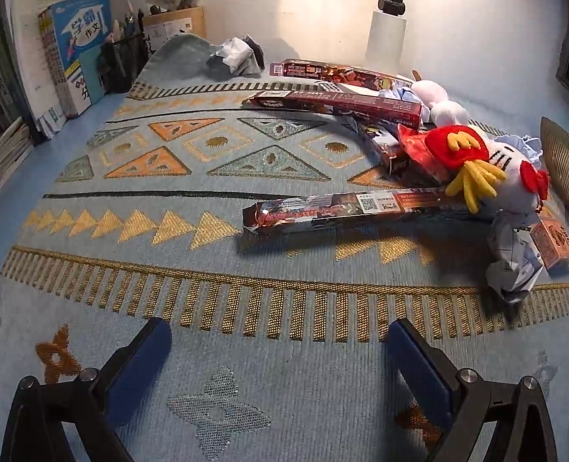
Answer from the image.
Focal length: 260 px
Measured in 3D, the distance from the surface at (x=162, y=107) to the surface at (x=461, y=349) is 0.358 m.
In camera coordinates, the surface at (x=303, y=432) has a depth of 0.083 m.
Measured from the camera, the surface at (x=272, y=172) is 0.180 m away.
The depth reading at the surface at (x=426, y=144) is 0.129 m.
